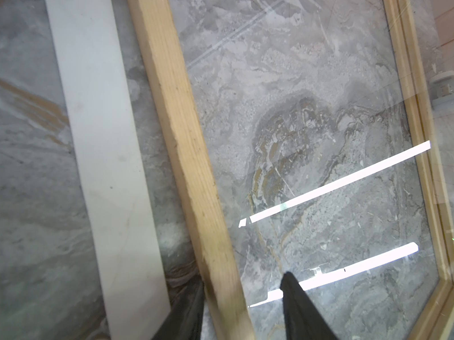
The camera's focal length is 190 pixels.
Q1. Looking down the gripper's axis, how far ahead of the tips is the wood strip @ (150, 12)?
A1. 2.2in

Q2. how far up or down should you move the gripper, in its own frame, to line up on the wood strip @ (150, 12)?
A2. up by 4.4in

Q3. Am I to the right of the wood strip @ (150, 12), meaning I should slide left? Return a boolean.
A3. true

